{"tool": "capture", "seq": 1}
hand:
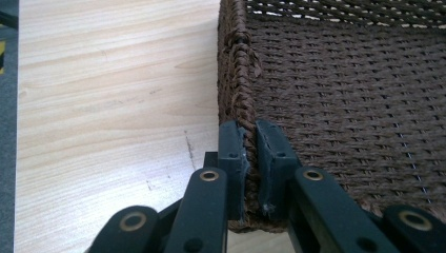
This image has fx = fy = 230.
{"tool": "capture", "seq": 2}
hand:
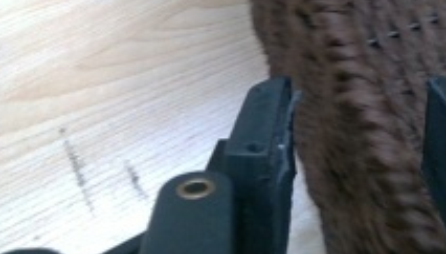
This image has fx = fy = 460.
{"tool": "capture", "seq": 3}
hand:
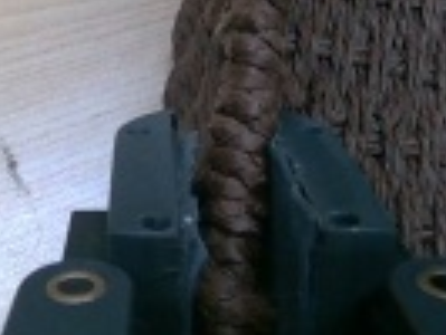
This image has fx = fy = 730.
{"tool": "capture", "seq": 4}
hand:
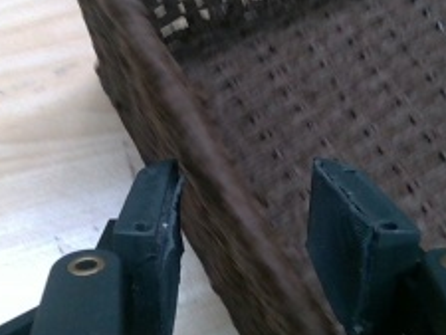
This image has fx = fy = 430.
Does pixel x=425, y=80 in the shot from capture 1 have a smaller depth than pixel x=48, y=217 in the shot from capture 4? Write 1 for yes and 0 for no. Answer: 0
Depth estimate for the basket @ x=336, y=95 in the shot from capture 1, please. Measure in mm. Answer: 236 mm
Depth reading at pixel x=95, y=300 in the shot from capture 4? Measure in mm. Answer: 60 mm
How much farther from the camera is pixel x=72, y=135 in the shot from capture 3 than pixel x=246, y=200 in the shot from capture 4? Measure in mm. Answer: 137 mm
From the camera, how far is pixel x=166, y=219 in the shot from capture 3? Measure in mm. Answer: 85 mm
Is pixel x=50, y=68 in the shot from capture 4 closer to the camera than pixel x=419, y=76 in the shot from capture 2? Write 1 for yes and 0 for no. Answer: 0
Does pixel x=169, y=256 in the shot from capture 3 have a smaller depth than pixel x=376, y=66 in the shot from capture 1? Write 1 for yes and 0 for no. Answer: 1
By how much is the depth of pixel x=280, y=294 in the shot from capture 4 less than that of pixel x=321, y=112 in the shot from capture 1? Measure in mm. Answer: 149 mm
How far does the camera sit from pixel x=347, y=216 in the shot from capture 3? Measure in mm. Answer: 86 mm
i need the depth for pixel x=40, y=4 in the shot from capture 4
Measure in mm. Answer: 251 mm
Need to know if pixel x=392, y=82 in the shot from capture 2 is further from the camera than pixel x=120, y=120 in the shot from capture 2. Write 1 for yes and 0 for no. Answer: 0
